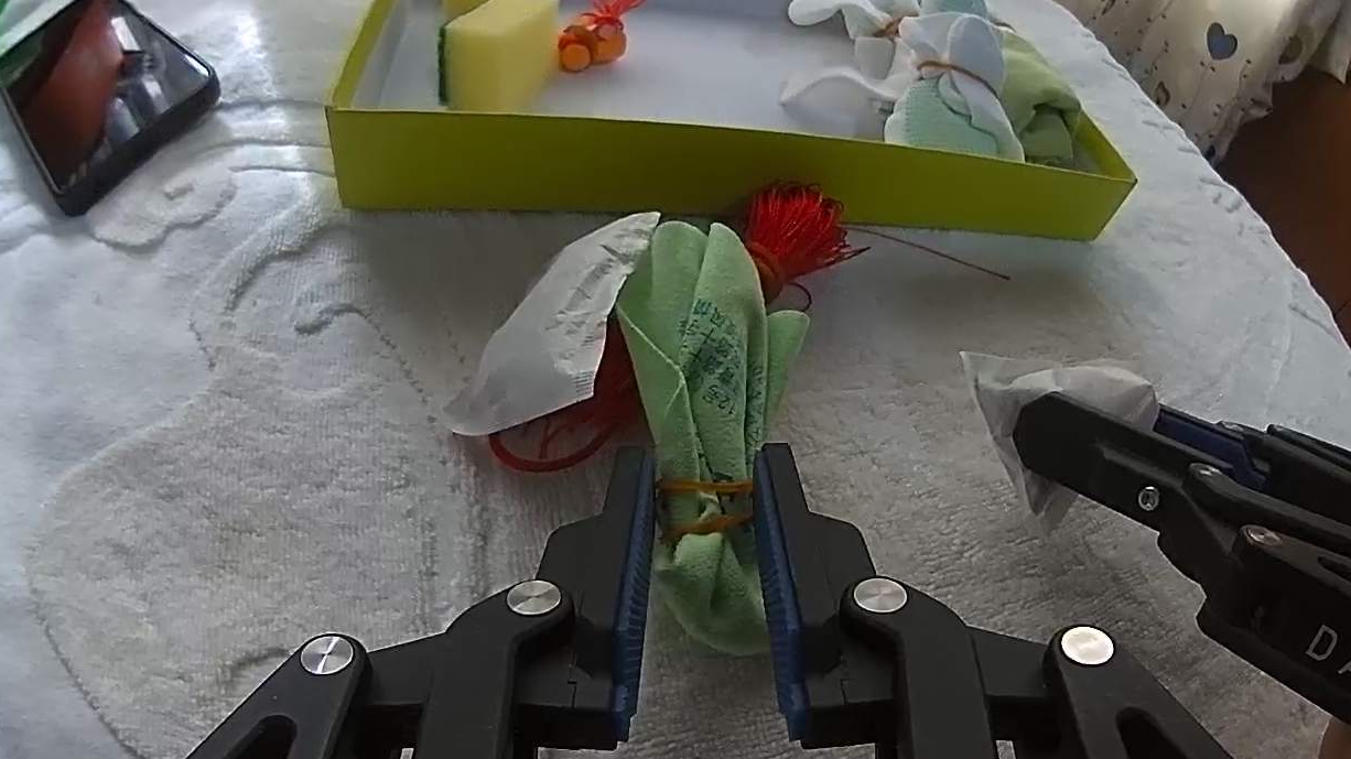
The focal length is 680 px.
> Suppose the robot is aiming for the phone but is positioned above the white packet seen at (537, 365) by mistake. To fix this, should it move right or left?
left
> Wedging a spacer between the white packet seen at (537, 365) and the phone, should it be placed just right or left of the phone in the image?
right
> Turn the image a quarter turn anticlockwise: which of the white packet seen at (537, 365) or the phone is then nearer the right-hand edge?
the white packet
